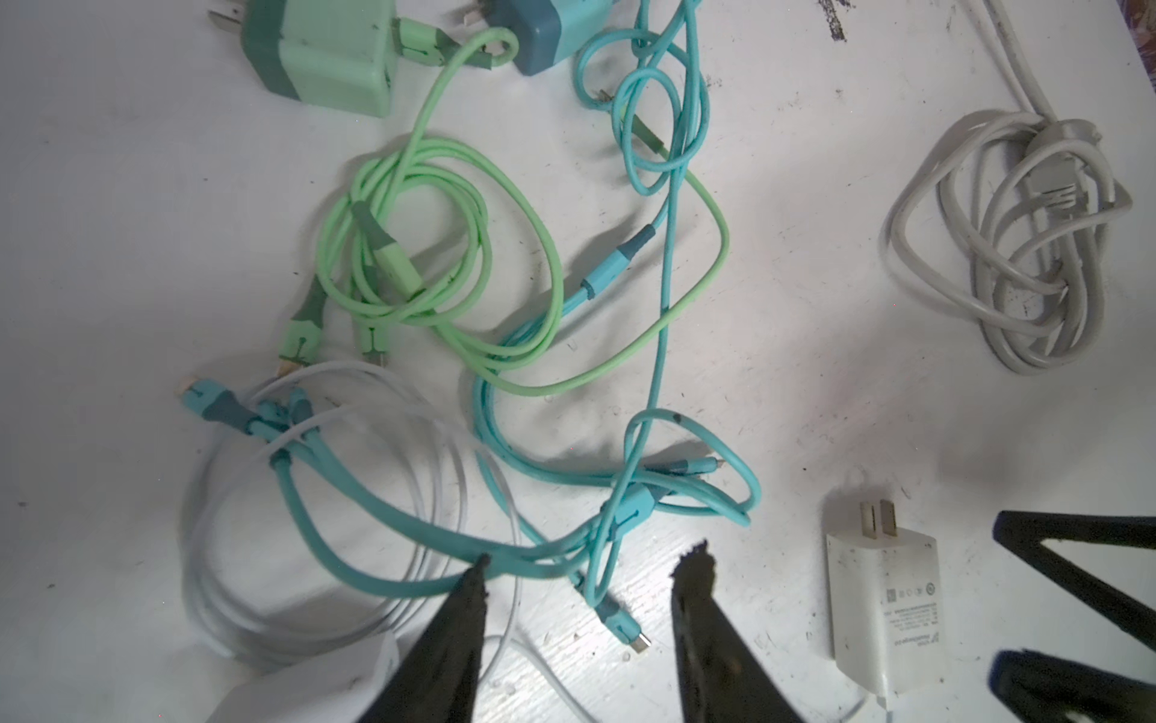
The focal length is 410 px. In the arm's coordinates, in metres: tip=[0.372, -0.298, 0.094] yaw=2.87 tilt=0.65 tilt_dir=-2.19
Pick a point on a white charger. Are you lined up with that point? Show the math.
White charger: pixel (881, 558)
Spot straight below the gripper: (525, 511)
Error right in the picture ≈ 0.159 m
Error up in the picture ≈ -0.024 m
Picture right, in the arm's axes = (cos(yaw), sin(yaw)) = (cos(2.87), sin(2.87)) = (-0.963, 0.268)
Picture up, in the arm's axes = (-sin(yaw), cos(yaw)) = (-0.268, -0.963)
Move = error right · picture right + error up · picture up = 0.159 · (-0.963, 0.268) + (-0.024) · (-0.268, -0.963) = (-0.147, 0.066) m
Goal = tip + move = (0.372, -0.298) + (-0.147, 0.066) = (0.225, -0.232) m
Length of the move = √((-0.147)² + 0.066²) = 0.161 m
Lined up (within 0.02 m)? 0.161 ≥ 0.02, so no
